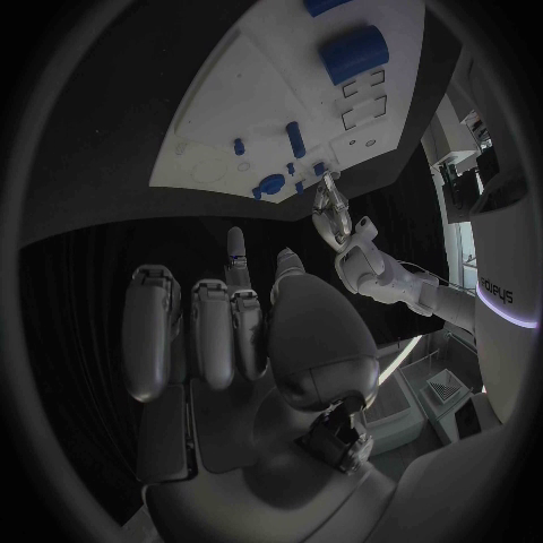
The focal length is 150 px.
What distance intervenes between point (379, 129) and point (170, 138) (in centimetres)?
33.3

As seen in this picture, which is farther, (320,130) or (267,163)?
(267,163)

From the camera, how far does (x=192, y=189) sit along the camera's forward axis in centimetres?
26.4

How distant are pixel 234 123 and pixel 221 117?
19 millimetres

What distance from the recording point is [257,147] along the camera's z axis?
0.191 m

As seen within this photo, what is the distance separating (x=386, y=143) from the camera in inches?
8.92

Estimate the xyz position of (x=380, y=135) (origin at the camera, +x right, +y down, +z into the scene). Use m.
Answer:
(0.219, -0.211, 0.201)

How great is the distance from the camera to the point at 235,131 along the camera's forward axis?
151 millimetres

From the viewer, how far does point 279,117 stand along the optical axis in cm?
14.6

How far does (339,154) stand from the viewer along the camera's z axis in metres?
0.262

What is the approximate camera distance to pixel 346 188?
1.680ft

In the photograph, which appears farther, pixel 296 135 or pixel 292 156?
pixel 292 156

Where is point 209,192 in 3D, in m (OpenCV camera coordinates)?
(-0.126, -0.137, 0.302)

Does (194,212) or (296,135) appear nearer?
(296,135)

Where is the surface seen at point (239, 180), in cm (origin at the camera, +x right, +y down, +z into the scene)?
(-5.8, -14.7, 28.6)

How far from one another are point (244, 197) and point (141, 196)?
9.83 inches

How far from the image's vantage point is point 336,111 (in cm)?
15.8

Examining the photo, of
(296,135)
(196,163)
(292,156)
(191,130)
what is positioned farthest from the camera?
(292,156)

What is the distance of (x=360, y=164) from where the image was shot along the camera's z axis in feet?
1.107

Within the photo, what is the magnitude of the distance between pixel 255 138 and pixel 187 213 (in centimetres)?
25.6

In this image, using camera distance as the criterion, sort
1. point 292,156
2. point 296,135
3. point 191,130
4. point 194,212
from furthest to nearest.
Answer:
point 194,212
point 292,156
point 296,135
point 191,130

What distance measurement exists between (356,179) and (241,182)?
0.404m

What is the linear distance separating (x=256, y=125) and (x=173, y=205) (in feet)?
0.779
